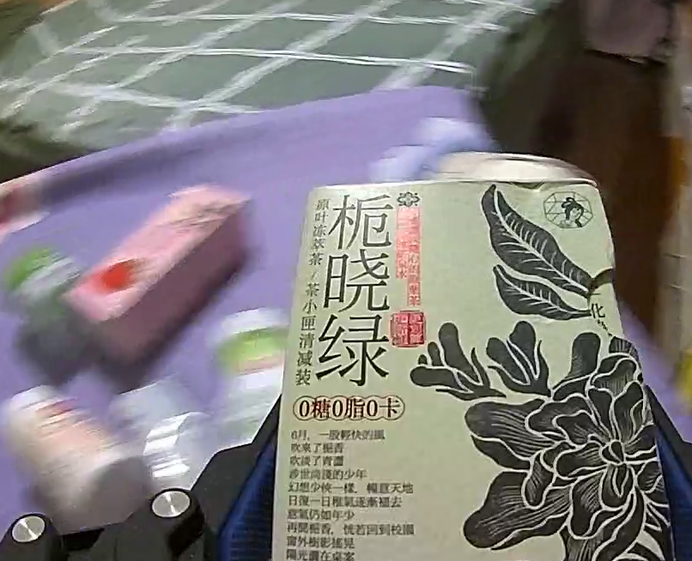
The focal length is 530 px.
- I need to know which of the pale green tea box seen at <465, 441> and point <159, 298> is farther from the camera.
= point <159, 298>
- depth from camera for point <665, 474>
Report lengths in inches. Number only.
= 3.1
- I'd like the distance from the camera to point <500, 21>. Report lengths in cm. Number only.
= 114.5
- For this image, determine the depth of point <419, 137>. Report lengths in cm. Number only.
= 42.5
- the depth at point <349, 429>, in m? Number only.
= 0.094
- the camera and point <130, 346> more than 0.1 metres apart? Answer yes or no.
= yes
